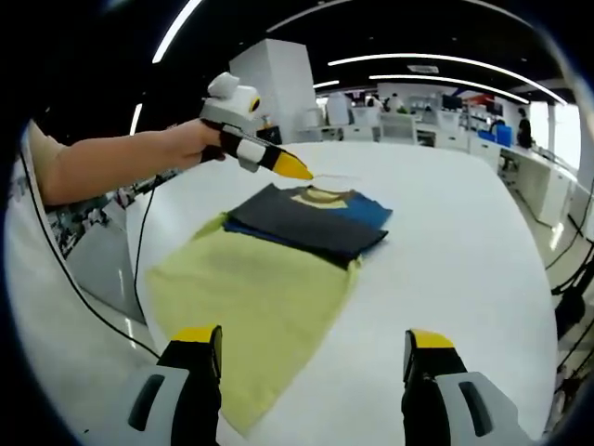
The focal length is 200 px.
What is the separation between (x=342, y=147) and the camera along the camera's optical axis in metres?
0.907

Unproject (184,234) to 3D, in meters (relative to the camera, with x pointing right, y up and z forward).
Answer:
(-0.307, 0.006, 0.428)

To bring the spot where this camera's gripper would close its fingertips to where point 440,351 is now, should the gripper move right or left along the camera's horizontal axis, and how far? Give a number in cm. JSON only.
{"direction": "right", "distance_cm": 5.1}

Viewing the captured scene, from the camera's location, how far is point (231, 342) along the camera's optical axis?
7.07 inches

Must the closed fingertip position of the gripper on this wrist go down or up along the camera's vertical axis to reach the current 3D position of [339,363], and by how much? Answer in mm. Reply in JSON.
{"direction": "down", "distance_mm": 57}

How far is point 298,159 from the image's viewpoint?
0.835ft

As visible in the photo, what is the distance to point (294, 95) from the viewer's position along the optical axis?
257.7cm

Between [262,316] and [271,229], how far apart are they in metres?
0.176

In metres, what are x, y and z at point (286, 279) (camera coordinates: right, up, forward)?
(-0.026, -0.055, 0.250)

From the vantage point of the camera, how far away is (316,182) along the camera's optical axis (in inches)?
20.91

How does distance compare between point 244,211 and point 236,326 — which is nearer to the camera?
point 236,326

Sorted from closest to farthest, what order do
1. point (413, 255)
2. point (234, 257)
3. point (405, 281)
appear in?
point (405, 281) → point (413, 255) → point (234, 257)

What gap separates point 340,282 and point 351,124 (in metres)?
2.572

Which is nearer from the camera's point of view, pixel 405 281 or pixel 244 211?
pixel 405 281

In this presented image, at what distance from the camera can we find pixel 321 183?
20.40 inches

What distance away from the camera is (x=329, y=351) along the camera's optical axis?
0.160 metres

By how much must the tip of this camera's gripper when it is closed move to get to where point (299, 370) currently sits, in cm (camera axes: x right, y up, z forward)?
(-1.8, -6.4, 2.0)

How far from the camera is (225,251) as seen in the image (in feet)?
1.080

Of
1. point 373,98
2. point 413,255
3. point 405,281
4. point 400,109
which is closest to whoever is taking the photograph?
point 405,281

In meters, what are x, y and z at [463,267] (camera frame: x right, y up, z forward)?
(0.209, -0.040, 0.199)

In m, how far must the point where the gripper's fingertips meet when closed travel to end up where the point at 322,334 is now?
0.063

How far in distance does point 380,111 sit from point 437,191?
2.402 metres

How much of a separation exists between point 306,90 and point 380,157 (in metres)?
3.029

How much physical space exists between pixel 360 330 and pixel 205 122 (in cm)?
30.8

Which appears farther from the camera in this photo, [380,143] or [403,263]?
[380,143]

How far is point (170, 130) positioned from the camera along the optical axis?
179 millimetres

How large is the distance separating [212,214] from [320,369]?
47.3 cm
